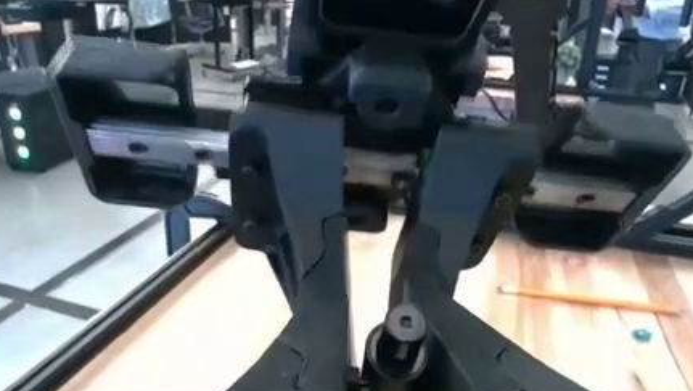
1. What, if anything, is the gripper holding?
Nothing visible
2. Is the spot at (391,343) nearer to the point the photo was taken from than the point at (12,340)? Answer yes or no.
Yes
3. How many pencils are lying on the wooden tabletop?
There is one pencil on the wooden tabletop.
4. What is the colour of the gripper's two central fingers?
The gripper's two central fingers are black.
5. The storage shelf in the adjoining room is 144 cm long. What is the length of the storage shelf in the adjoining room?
144 cm
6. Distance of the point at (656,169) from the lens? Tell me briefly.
Close to 6.0 inches.
